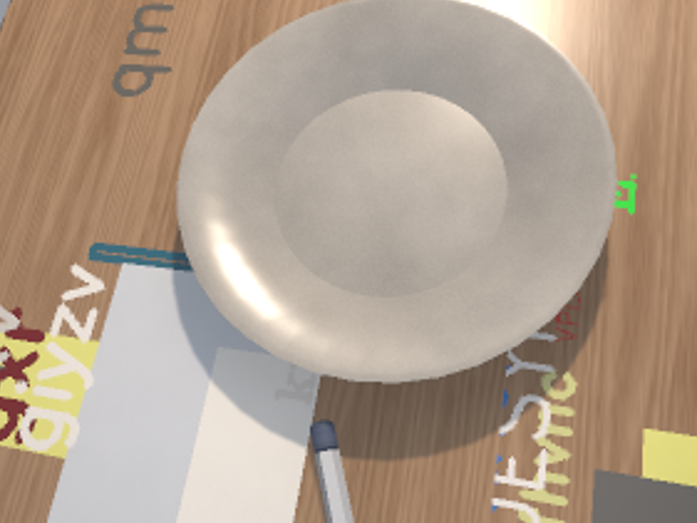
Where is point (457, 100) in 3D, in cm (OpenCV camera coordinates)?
(3.9, -5.9, 27.8)

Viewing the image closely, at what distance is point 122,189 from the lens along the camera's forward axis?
0.29m

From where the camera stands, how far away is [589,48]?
28.4 cm

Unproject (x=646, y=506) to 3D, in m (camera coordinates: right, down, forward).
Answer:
(0.086, 0.071, 0.226)

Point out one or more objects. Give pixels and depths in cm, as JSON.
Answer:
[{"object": "plate", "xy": [398, 187], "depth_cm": 26.9}]

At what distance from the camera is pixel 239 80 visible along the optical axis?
0.911ft

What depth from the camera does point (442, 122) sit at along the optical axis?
27.6cm

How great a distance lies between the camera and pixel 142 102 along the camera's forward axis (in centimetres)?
30.1

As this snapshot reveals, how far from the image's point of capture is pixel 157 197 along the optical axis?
11.19 inches

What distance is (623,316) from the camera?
0.25 m

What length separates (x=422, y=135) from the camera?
0.28 m
